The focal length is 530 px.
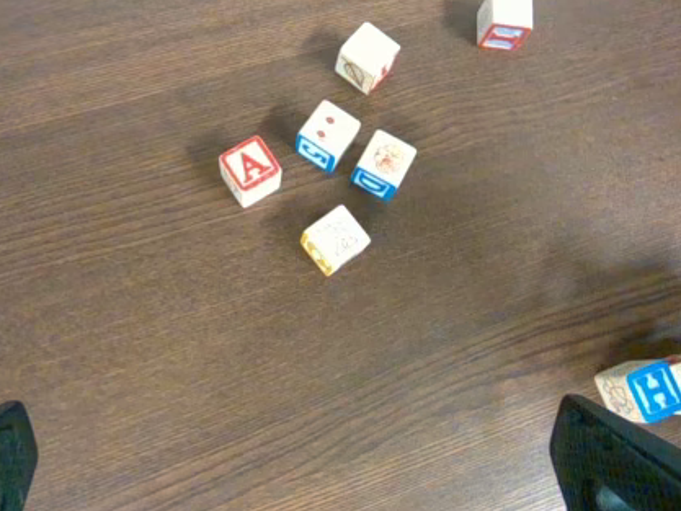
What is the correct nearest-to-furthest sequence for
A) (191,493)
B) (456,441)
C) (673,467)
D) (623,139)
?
(673,467) < (191,493) < (456,441) < (623,139)

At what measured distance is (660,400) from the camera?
0.34 meters

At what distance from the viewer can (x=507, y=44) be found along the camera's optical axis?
416mm

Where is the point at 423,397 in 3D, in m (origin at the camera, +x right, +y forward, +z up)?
(0.052, 0.347, -0.091)

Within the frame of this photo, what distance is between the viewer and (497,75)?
0.42 metres

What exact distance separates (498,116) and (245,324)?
0.801 ft

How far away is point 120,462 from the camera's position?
30.8 cm

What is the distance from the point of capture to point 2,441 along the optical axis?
81mm

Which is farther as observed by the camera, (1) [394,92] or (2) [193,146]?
(1) [394,92]

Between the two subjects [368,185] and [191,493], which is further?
[368,185]

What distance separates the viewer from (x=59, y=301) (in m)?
0.33

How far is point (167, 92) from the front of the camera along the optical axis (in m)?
0.37

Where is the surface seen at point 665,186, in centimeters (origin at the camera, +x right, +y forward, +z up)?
(24.3, 41.5, 5.2)

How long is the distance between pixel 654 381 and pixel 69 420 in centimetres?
35.6

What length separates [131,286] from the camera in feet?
1.10

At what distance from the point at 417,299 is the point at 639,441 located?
28.2 centimetres

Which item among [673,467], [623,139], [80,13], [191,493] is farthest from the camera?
[623,139]

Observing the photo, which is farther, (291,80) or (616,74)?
(616,74)

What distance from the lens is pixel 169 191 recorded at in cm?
35.4

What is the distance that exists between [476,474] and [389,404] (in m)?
0.07

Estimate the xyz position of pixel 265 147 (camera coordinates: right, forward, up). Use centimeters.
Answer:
(-4.9, 33.7, 6.9)

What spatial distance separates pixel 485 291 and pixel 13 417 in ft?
1.07

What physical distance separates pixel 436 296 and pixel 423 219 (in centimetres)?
5.5
